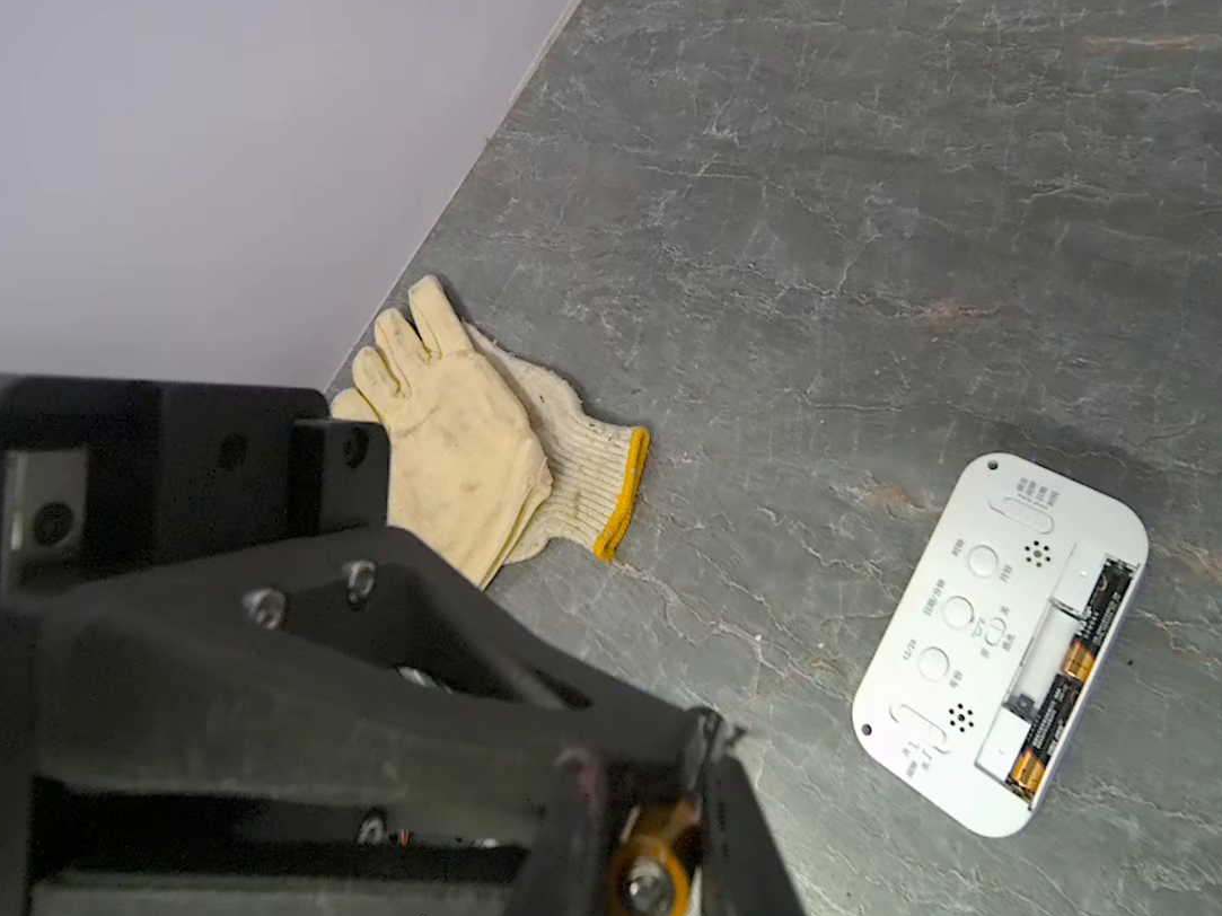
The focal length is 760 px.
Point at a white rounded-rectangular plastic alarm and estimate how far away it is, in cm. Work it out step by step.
Position in the image: (967, 708)
Endpoints: (925, 795), (1074, 483)
Apparent span = √((1074 - 925)² + (795 - 483)²) = 346 px
Actual span ≈ 13.4 cm
Depth = focal length · actual span / apparent span = 760 · 13.4 / 346 = 29.4 cm
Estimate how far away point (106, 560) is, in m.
0.109
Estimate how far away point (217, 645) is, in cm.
8.9
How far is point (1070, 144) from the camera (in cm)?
41.5
